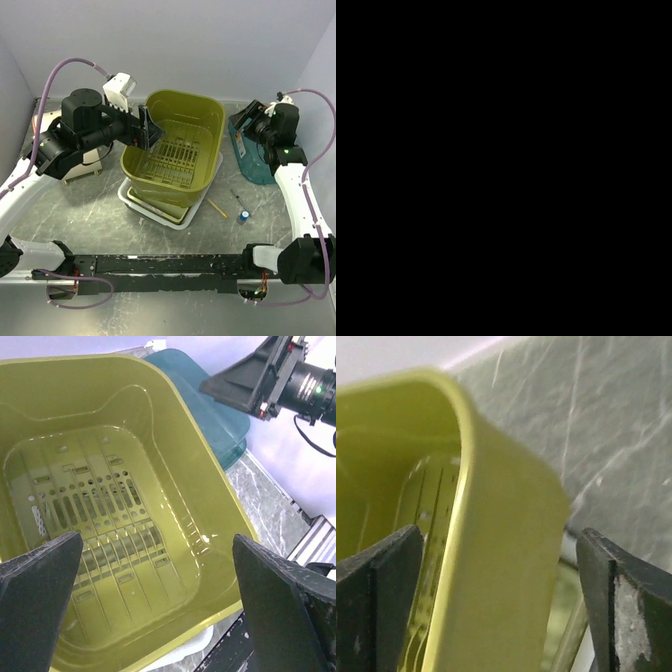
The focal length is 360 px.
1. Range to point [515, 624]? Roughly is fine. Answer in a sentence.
Point [515, 624] is at a depth of 24 cm.
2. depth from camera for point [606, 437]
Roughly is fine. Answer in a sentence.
In camera coordinates, point [606, 437] has a depth of 43 cm.
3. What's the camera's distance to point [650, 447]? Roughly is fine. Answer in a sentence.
Point [650, 447] lies at roughly 39 cm from the camera.
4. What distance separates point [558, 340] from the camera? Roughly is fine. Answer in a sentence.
The estimated depth of point [558, 340] from the camera is 50 cm.
